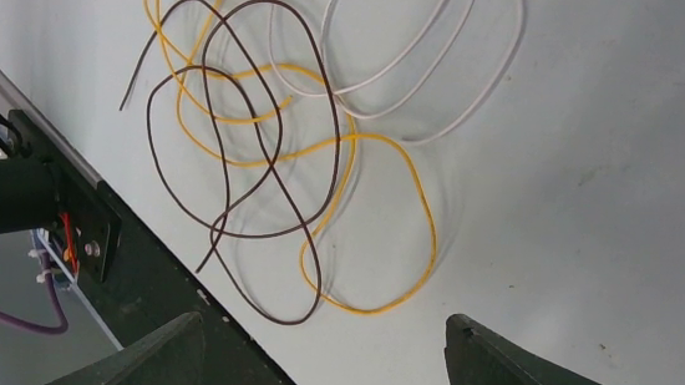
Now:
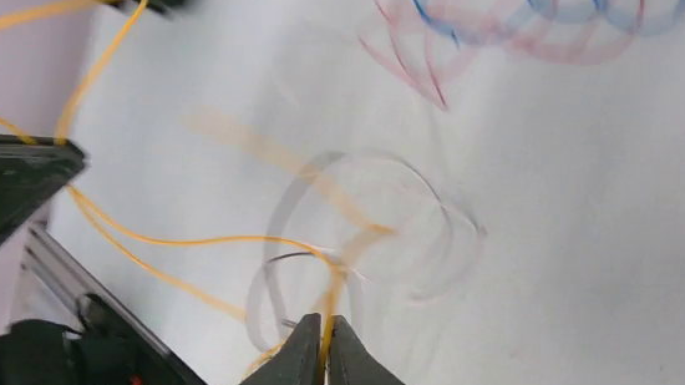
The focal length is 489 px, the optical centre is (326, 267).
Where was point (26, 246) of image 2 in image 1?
out of view
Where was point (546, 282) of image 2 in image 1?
[674, 39]
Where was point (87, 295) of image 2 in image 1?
[12, 112]
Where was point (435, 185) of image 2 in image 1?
out of view
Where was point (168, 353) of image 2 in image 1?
[99, 181]
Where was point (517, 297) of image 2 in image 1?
[606, 74]
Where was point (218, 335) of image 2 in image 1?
[151, 158]
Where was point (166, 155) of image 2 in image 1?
out of view
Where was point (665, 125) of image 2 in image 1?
out of view
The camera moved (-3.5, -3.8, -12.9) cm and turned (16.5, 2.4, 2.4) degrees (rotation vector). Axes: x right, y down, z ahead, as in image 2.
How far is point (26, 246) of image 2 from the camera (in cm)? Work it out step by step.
Match in image 1: out of view, so can't triangulate
Depth ≈ 73.7 cm
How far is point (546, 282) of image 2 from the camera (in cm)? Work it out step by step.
Match in image 1: (674, 39)
Lens distortion: small
Without the rotation = (674, 39) rotated by (-16.5, -2.4, -2.4) degrees = (610, 186)
Parallax in y = 186 - 282 = -96 px
Pixels from centre = 186 - 267 = -81 px
Depth = (focal length × move down - pixels from centre × move ahead) / parallax = (489 × (-3.8) - (-81) × (-12.9)) / (-96) = (-1858.2 - 1044.9) / (-96) = -2903.1 / (-96) = 30.2 cm
